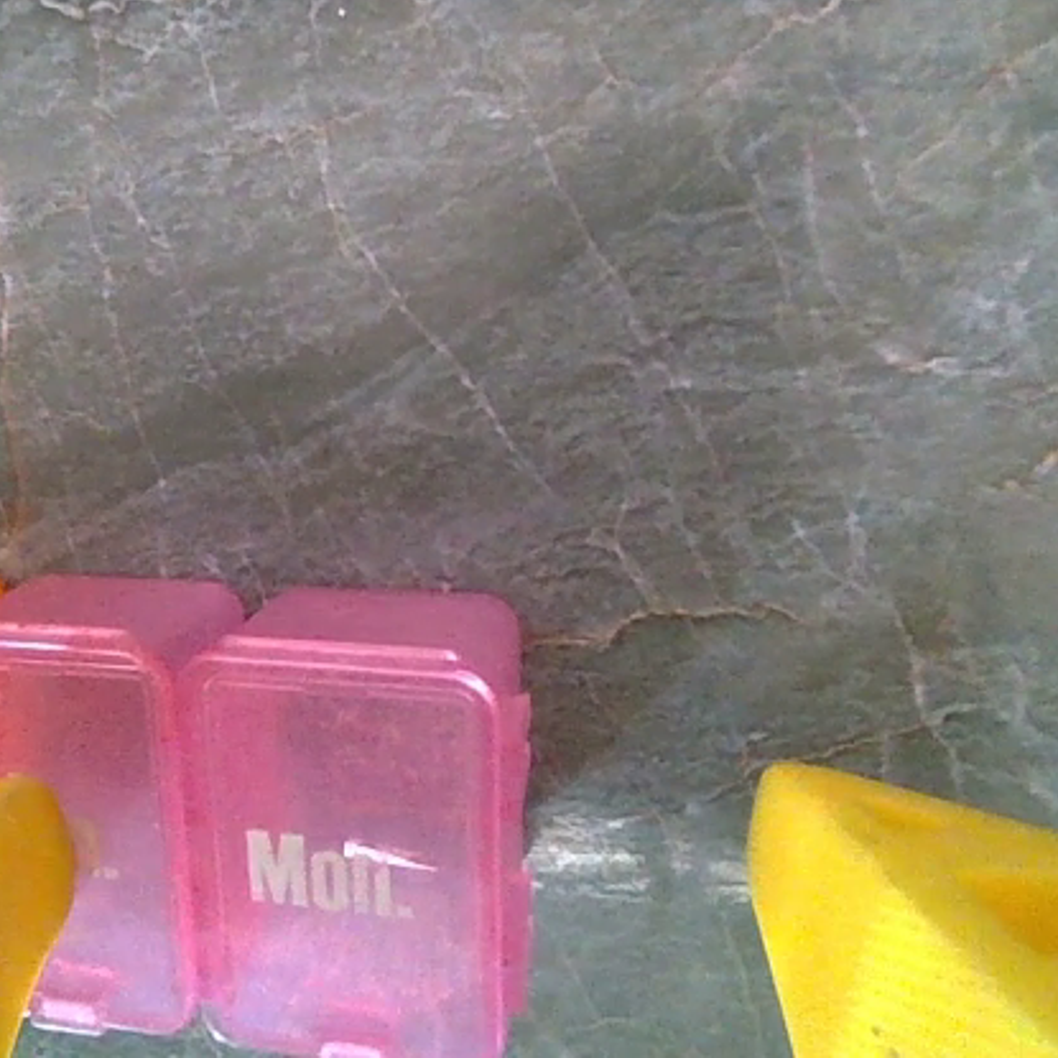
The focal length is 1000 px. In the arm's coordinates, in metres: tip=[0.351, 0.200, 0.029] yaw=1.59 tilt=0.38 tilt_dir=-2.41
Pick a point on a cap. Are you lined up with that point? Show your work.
Cap: at (360, 715)
Where the gripper would land: (399, 812)
Gap right in the picture ≈ -0.001 m
Gap up in the picture ≈ 0.014 m
Picture right, in the arm's axes = (cos(yaw), sin(yaw)) = (cos(1.59), sin(1.59)) = (-0.019, 1.000)
Picture up, in the arm's axes = (-sin(yaw), cos(yaw)) = (-1.000, -0.019)
Move = gap right × picture right + gap up × picture up = -0.001 × (-0.019, 1.000) + 0.014 × (-1.000, -0.019) = (-0.014, -0.001) m
Target = tip + move = (0.351, 0.200) + (-0.014, -0.001) = (0.337, 0.199) m
Distance to move = √((-0.014)² + (-0.001)²) = 0.014 m
Lined up (within 0.02 m)? 0.014 < 0.02, so yes
